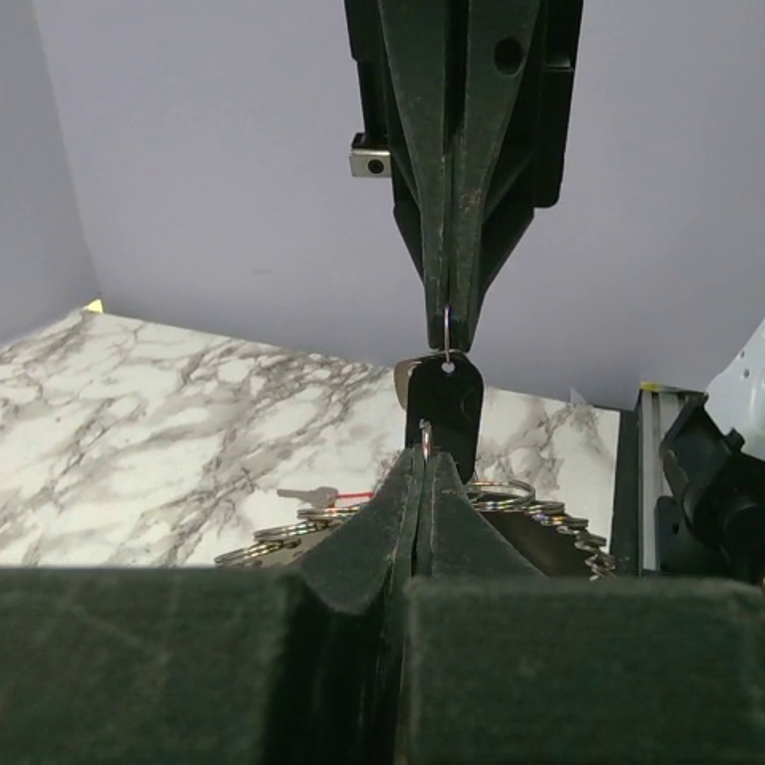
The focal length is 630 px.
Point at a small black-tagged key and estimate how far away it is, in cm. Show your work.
Location: (443, 389)
Opposite edges: (407, 411), (478, 419)
Span in pixels = √((478 − 407)² + (419 − 411)²) = 71 px
True span ≈ 2.1 cm
Depth = focal length × true span ÷ span in pixels = 630 × 2.1 ÷ 71 = 18.6 cm
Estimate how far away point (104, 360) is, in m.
0.714
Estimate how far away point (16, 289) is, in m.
0.742
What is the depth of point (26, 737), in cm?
2.9
